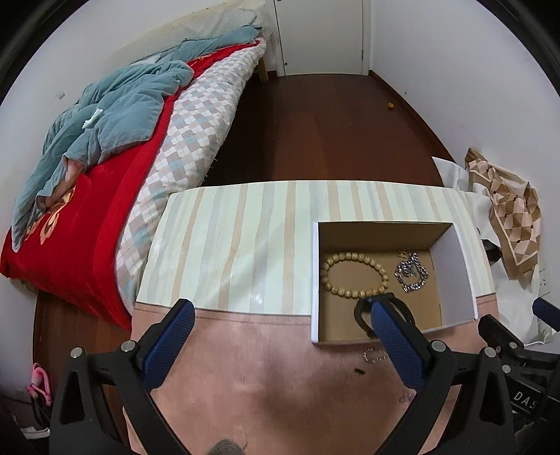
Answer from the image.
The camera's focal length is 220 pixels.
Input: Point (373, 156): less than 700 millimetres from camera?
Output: No
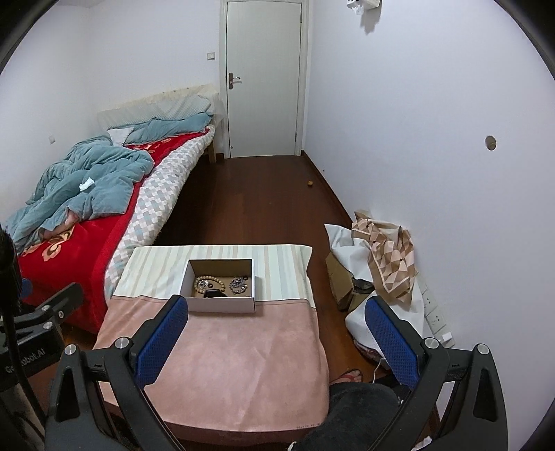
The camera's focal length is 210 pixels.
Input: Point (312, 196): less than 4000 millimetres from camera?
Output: Yes
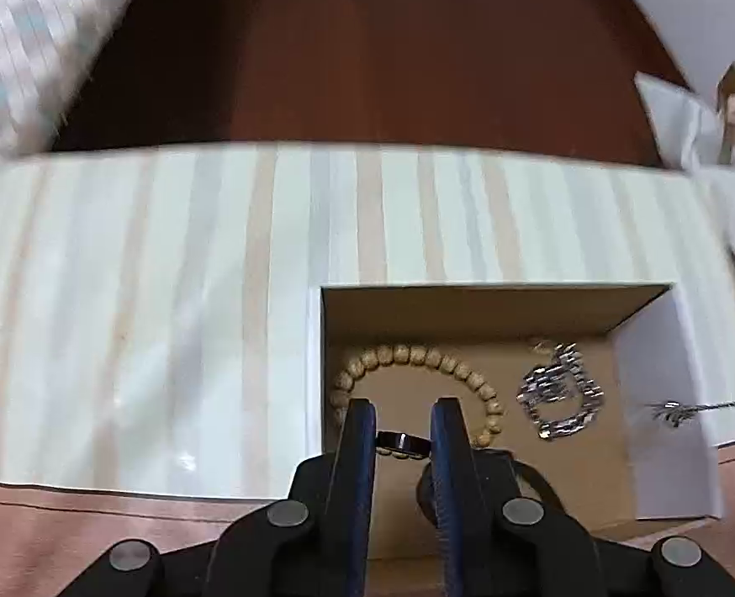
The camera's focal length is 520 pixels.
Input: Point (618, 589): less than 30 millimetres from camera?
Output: No
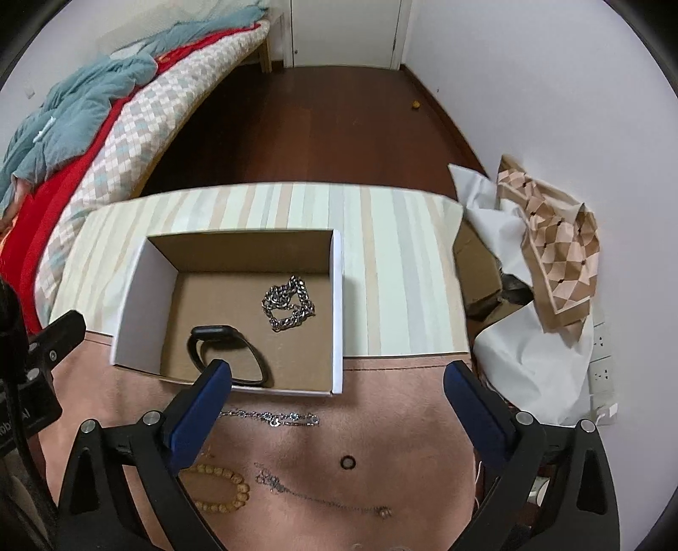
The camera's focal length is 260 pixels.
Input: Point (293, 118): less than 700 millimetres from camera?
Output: No
